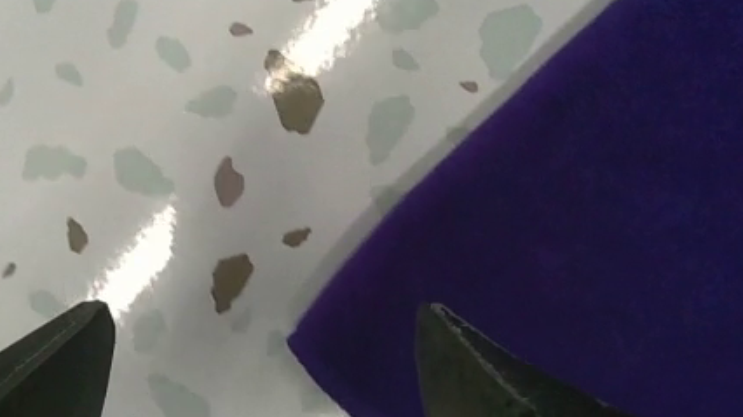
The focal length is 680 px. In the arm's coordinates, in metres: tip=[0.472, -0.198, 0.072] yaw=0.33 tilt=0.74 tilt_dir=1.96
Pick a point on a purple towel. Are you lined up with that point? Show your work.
Purple towel: at (633, 224)
Where the gripper would land if lowered straight down: (278, 266)
Offset right in the picture ~ 0.103 m
Offset up in the picture ~ 0.014 m
Picture right, in the arm's axes = (cos(yaw), sin(yaw)) = (cos(0.33), sin(0.33)) = (0.946, 0.324)
Picture up, in the arm's axes = (-sin(yaw), cos(yaw)) = (-0.324, 0.946)
Move = offset right * picture right + offset up * picture up = 0.103 * (0.946, 0.324) + 0.014 * (-0.324, 0.946) = (0.093, 0.047) m
Goal = tip + move = (0.472, -0.198) + (0.093, 0.047) = (0.565, -0.151) m
Length of the move = sqrt(0.093**2 + 0.047**2) = 0.104 m
Lined up (within 0.02 m)? 0.104 >= 0.02, so no
